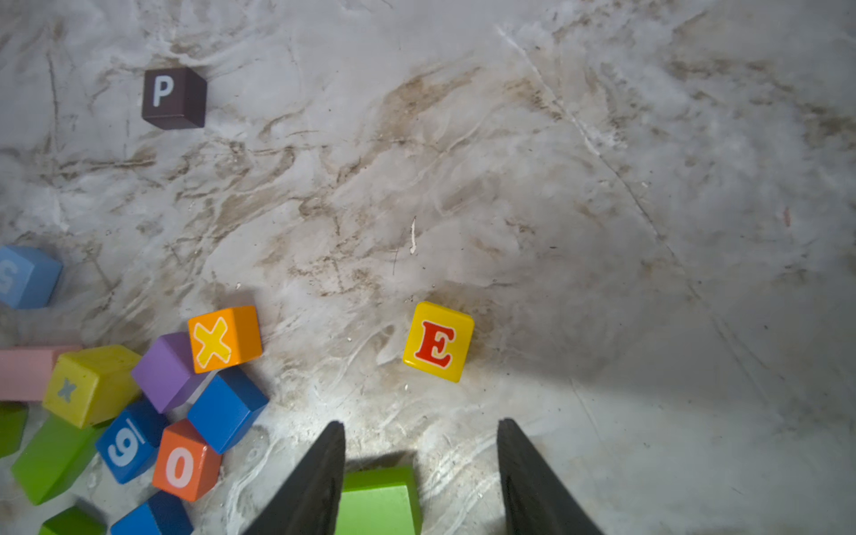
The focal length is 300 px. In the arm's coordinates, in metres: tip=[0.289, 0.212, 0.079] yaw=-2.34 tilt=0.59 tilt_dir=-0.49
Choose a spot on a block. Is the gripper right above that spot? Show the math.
Block: at (441, 327)
Where the gripper would land: (446, 381)
Gap right in the picture ≈ 0.000 m
Gap up in the picture ≈ 0.028 m
Picture right, in the arm's axes = (cos(yaw), sin(yaw)) = (cos(-2.34), sin(-2.34)) = (-0.696, -0.718)
Picture up, in the arm's axes = (-sin(yaw), cos(yaw)) = (0.718, -0.696)
Move = gap right * picture right + gap up * picture up = 0.000 * (-0.696, -0.718) + 0.028 * (0.718, -0.696) = (0.020, -0.019) m
New position = tip + move = (0.289, 0.212) + (0.020, -0.019) = (0.309, 0.193) m
Distance to move = sqrt(0.020^2 + (-0.019)^2) = 0.028 m
Lined up (within 0.02 m)? 0.028 >= 0.02, so no
